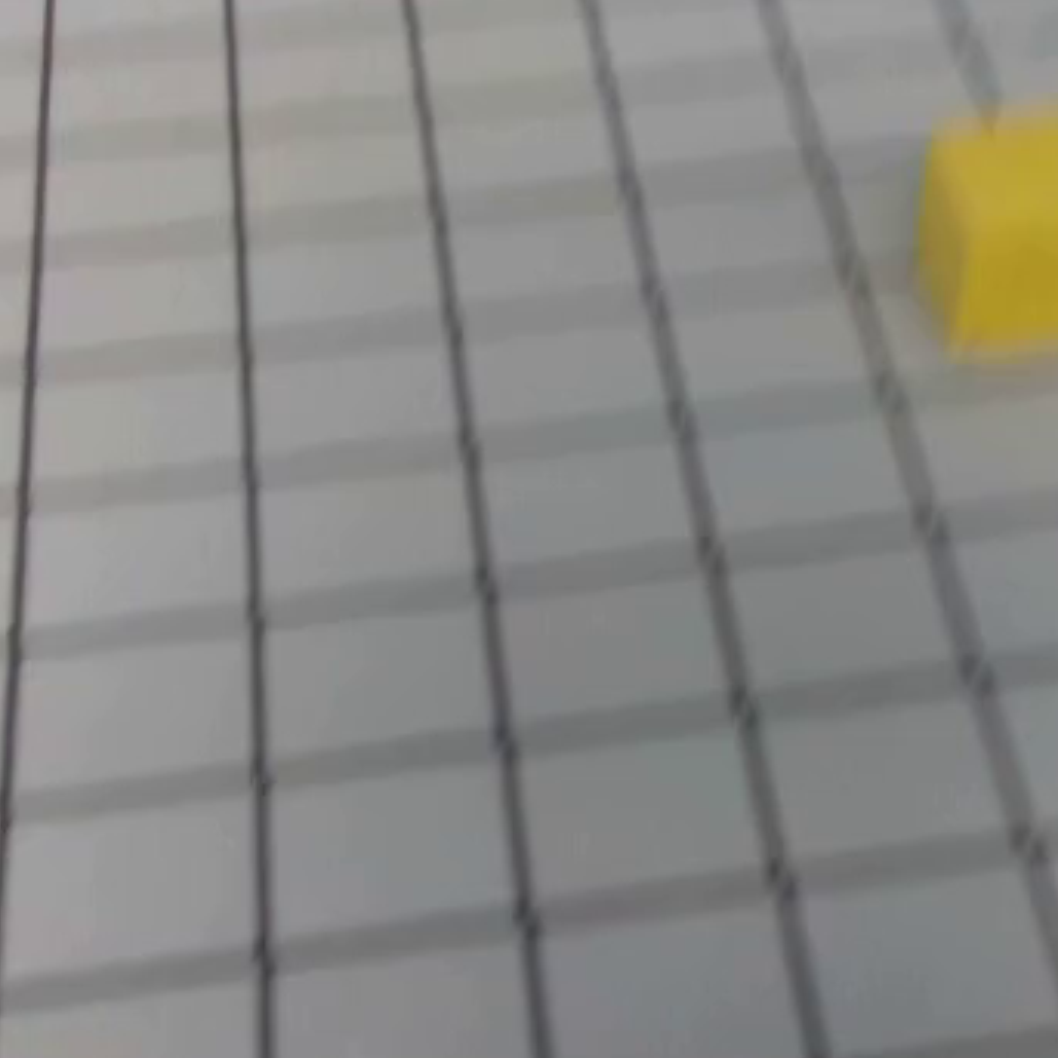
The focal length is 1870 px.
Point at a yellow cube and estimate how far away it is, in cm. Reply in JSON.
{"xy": [1025, 198], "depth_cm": 42.4}
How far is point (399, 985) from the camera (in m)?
0.345
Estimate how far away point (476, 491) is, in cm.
42.1
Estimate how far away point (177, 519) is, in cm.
41.5
